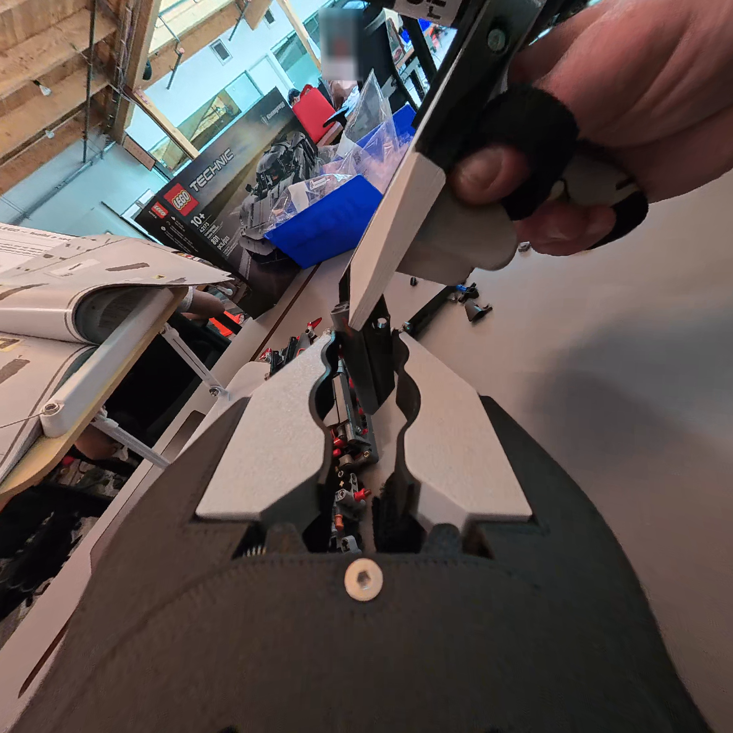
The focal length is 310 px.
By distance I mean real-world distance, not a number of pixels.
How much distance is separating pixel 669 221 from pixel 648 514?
210 mm

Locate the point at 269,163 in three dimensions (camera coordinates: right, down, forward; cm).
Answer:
(-20.0, -41.9, 63.4)

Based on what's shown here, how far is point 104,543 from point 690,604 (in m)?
0.656

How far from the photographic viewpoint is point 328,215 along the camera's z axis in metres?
0.512

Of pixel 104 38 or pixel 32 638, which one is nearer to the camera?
pixel 32 638

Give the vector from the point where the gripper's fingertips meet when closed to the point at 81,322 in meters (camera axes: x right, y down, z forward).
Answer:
(-0.276, -0.027, 0.146)

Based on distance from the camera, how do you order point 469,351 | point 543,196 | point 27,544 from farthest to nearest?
point 27,544
point 469,351
point 543,196

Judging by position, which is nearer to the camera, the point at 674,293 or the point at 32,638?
the point at 674,293

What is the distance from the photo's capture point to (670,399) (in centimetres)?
16.2

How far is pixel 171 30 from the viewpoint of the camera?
16.383ft

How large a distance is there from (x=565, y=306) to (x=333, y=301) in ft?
1.086

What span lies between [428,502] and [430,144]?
11.1 centimetres

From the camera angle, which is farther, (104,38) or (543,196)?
(104,38)

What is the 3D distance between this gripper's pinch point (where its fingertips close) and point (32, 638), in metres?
0.671

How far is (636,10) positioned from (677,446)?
0.565 feet

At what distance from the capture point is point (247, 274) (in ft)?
1.988

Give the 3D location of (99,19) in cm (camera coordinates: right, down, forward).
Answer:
(-365.5, -475.9, 421.5)

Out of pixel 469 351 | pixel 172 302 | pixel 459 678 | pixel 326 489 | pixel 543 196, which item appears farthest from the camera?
pixel 172 302

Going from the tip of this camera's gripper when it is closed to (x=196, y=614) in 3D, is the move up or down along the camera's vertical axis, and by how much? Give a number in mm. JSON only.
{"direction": "down", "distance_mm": 52}

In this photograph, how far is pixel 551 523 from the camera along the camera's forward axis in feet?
0.200

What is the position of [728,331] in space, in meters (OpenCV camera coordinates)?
(0.193, -0.019, 0.164)

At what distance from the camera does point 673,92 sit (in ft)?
0.337

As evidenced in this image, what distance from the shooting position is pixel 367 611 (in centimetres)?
4.6

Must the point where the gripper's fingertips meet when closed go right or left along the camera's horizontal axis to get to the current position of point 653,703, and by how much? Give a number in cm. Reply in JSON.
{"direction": "right", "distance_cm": 3.8}

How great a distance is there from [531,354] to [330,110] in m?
2.958

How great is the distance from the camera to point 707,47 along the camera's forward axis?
0.307 feet

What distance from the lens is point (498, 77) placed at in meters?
0.101
